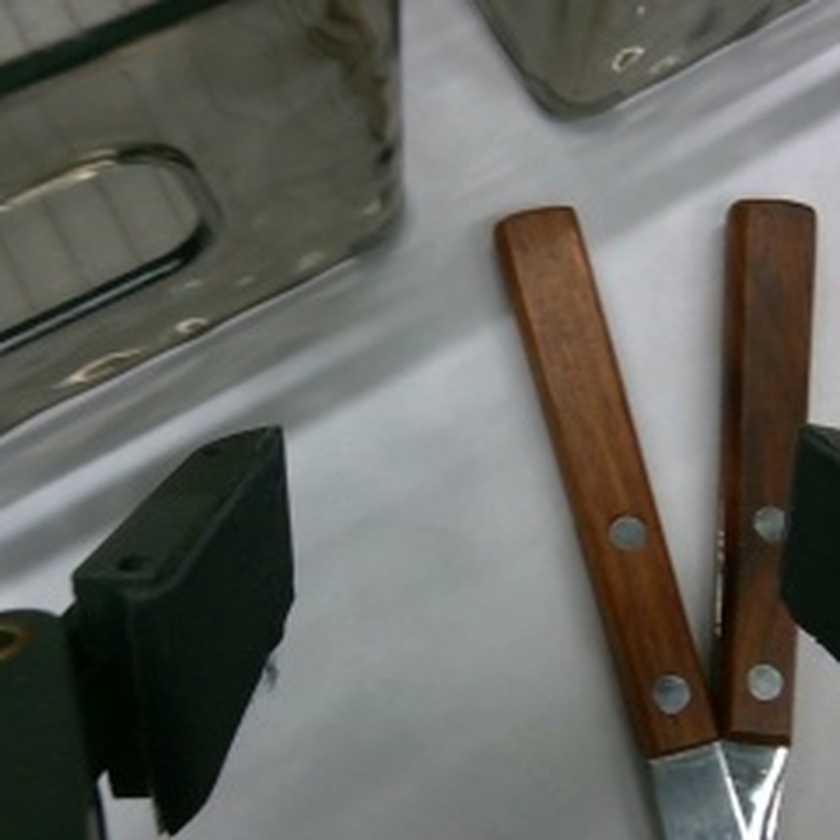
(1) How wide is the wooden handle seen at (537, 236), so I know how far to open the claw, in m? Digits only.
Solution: 0.013
